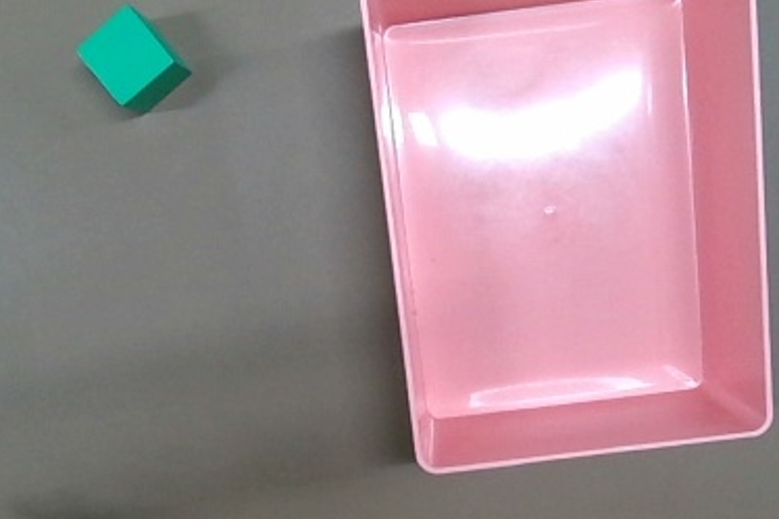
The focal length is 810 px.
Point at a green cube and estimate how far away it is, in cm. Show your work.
Pixel: (134, 63)
Edges: (105, 86), (161, 36)
Size in the image = √((161 − 105)² + (86 − 36)²) = 75 px
True size ≈ 5.2 cm
Distance = focal length × true size / size in the image = 810 × 5.2 / 75 = 56.2 cm
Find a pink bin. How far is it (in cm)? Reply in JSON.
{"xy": [569, 101], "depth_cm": 59.6}
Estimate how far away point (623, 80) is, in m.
0.59
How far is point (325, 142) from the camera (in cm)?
60.5
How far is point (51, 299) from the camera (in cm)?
63.0
